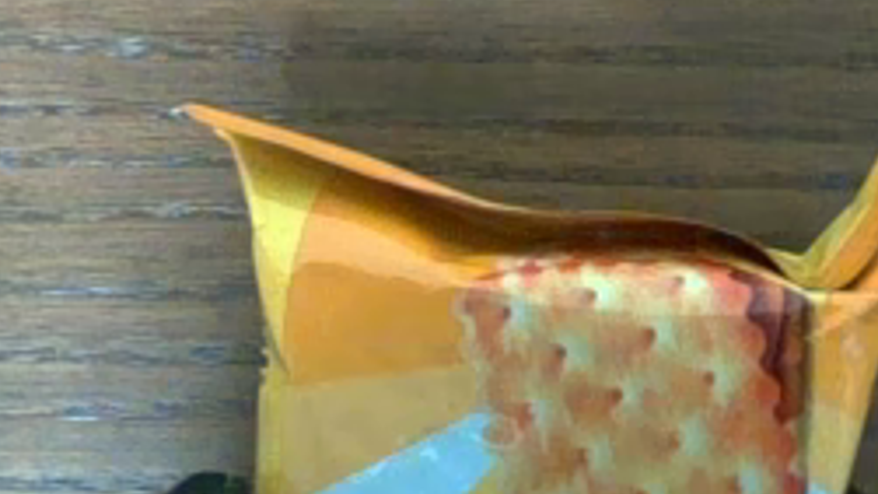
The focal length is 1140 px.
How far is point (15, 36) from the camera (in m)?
0.114
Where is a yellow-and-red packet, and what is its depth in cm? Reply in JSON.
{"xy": [568, 383], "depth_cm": 7.8}
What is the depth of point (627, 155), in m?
0.113
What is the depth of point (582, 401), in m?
0.077
